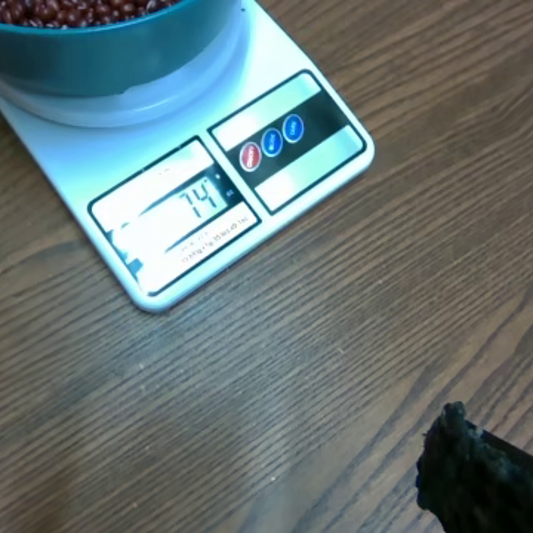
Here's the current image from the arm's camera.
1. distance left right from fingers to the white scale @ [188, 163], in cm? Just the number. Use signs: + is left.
0.8
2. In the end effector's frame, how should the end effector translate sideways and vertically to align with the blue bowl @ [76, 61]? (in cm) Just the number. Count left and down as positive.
(4.9, -6.3)
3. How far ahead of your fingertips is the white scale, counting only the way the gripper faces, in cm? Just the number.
17.0
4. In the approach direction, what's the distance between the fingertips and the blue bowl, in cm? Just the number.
12.8
